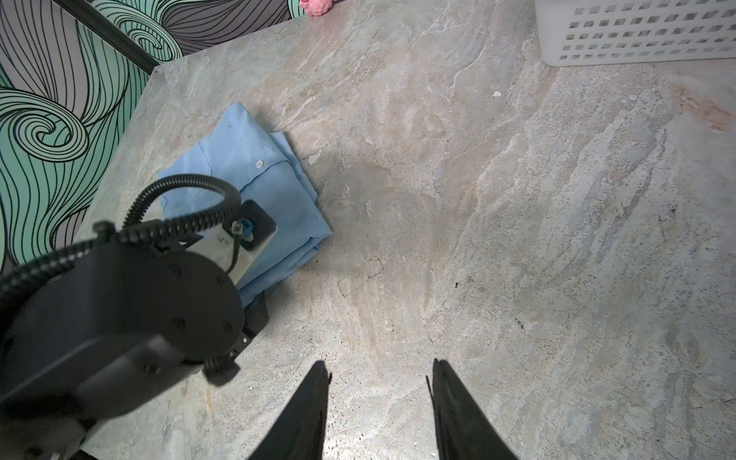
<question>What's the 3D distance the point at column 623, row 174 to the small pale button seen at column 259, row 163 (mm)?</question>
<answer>403mm.</answer>
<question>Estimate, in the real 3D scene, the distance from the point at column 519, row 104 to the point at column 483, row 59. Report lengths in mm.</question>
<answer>81mm.</answer>
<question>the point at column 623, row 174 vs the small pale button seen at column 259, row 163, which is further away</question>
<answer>The small pale button seen at column 259, row 163.</answer>
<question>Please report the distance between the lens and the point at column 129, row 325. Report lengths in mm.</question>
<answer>99mm.</answer>
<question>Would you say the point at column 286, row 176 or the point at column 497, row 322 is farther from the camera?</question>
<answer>The point at column 286, row 176.</answer>
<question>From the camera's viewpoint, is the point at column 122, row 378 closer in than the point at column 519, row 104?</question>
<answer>Yes.</answer>
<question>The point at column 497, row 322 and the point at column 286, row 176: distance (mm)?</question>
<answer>289mm.</answer>
